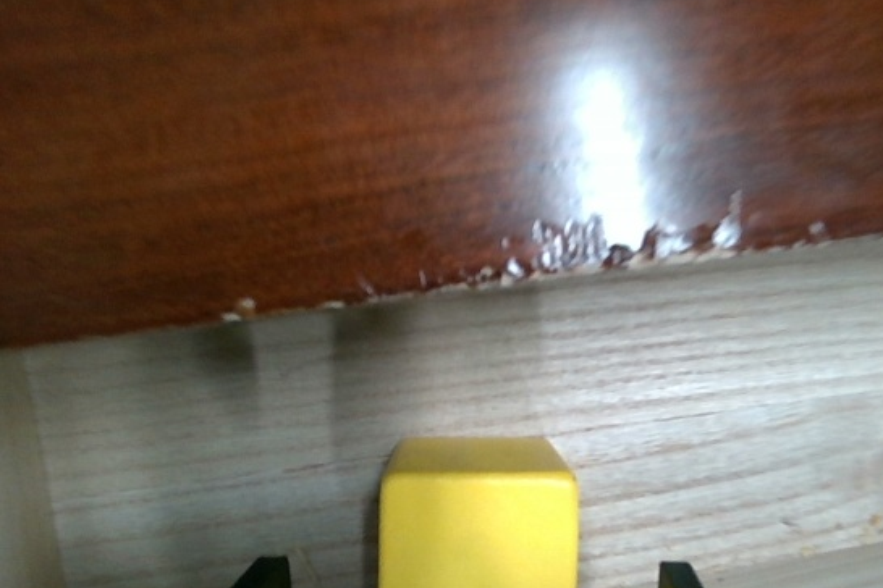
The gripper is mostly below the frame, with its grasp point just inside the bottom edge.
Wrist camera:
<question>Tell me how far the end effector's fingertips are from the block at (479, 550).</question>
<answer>Approx. 12mm.</answer>
